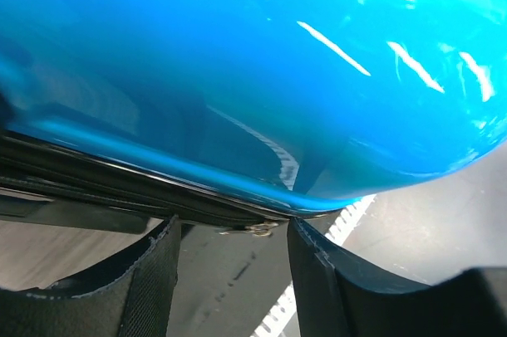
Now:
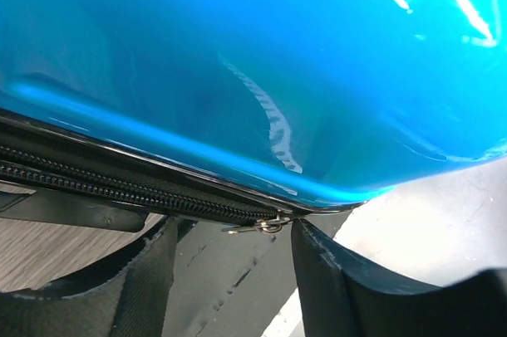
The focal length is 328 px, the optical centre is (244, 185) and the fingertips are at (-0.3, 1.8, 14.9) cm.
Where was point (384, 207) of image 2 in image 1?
[375, 202]
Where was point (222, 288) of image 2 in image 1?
[223, 281]
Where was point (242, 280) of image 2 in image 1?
[242, 273]
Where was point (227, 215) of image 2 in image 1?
[222, 221]
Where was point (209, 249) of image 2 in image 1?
[210, 245]
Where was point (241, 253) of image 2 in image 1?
[240, 248]
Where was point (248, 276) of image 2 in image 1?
[247, 270]
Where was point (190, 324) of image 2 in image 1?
[195, 314]
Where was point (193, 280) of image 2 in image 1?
[196, 273]
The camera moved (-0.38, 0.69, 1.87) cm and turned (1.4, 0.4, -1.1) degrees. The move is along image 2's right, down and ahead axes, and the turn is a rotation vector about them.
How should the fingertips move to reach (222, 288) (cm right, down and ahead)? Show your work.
Same point in image 1: (223, 281)
Lens distortion: small
Without the rotation = (223, 281) rotated by (-1.4, -0.4, 1.1) degrees = (219, 289)
Parallax in x = 219 − 222 = -3 px, too small to triangulate
Depth by eye ≈ 25.0 cm
Right of the camera = (x − centre x) × depth / focal length = (222 − 244) × 25.0 / 328 = -1.7 cm
Down from the camera = (y − centre y) × depth / focal length = (288 − 185) × 25.0 / 328 = 7.9 cm
Offset = (right, down, depth) − fingertips = (-1.7, 7.9, 25.0) − (-0.3, 1.8, 14.9) = (-1.4, 6.1, 10.1) cm
Between the fingers? no
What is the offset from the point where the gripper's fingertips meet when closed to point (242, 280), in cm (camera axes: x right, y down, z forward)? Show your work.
Same point in image 1: (242, 273)
Lens distortion: small
Without the rotation = (242, 273) rotated by (-1.4, -0.4, 1.1) degrees = (238, 282)
Parallax in x = 238 − 242 = -4 px, too small to triangulate
Depth by eye ≈ 25.8 cm
Right of the camera = (x − centre x) × depth / focal length = (242 − 244) × 25.8 / 328 = -0.2 cm
Down from the camera = (y − centre y) × depth / focal length = (280 − 185) × 25.8 / 328 = 7.5 cm
Offset = (right, down, depth) − fingertips = (-0.2, 7.5, 25.8) − (-0.3, 1.8, 14.9) = (0.1, 5.7, 10.9) cm
Between the fingers? no
